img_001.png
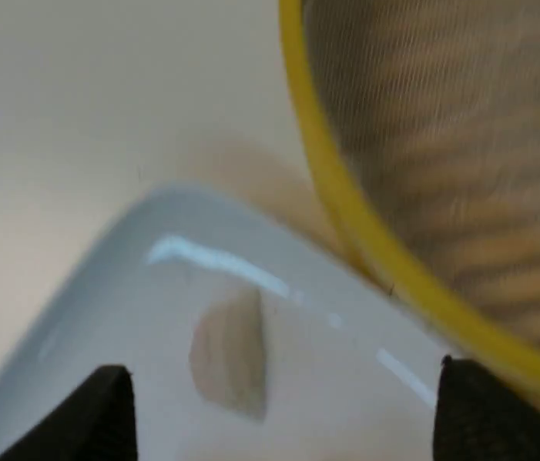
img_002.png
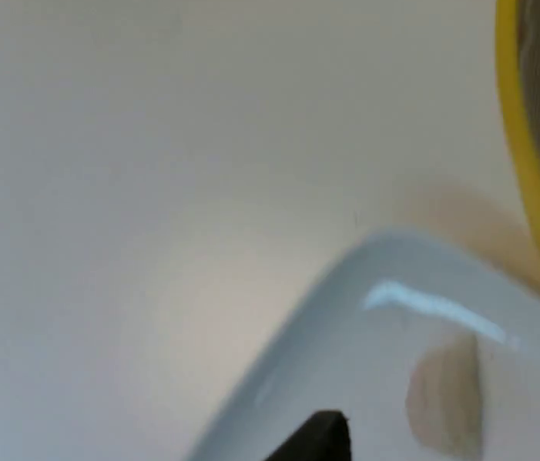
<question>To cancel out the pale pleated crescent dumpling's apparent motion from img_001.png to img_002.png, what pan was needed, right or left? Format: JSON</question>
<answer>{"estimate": "right"}</answer>
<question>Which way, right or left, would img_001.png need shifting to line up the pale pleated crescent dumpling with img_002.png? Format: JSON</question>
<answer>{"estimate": "right"}</answer>
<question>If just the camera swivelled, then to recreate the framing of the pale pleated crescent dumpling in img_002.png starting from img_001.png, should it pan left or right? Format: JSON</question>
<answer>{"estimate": "left"}</answer>
